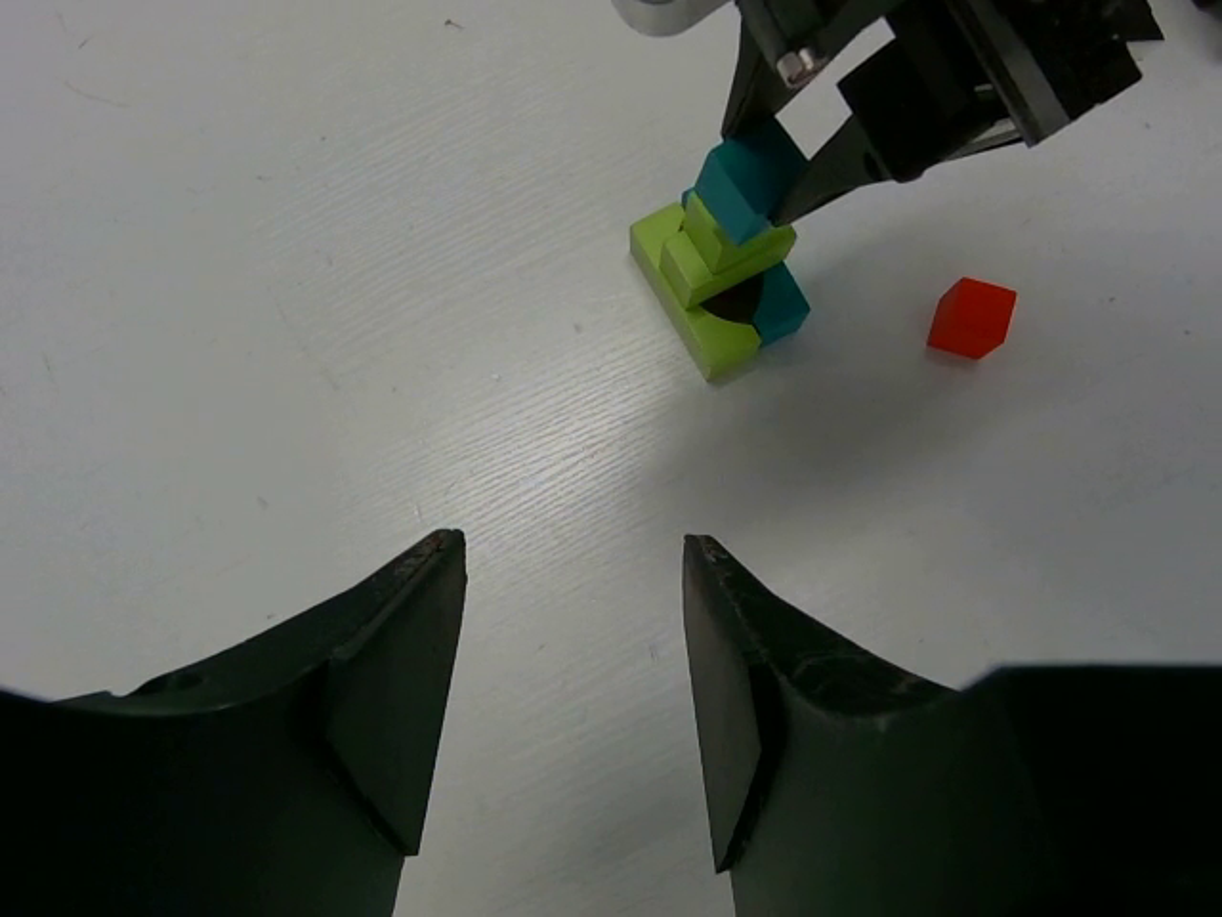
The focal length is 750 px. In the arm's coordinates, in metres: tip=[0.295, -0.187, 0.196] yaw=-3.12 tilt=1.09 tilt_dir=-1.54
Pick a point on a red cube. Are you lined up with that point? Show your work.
Red cube: at (974, 314)
Spot straight below the gripper: (593, 590)
Error right in the image ≈ 0.164 m
Error up in the image ≈ 0.116 m
Image right, in the arm's axes = (cos(yaw), sin(yaw)) = (cos(-3.12), sin(-3.12)) = (-1.000, -0.022)
Image up, in the arm's axes = (-sin(yaw), cos(yaw)) = (0.022, -1.000)
Move = error right * image right + error up * image up = 0.164 * (-1.000, -0.022) + 0.116 * (0.022, -1.000) = (-0.161, -0.120) m
Target = tip + move = (0.295, -0.187) + (-0.161, -0.120) = (0.134, -0.307) m
Length of the move = sqrt((-0.161)^2 + (-0.120)^2) = 0.201 m
Lined up (within 0.02 m)? 0.201 >= 0.02, so no
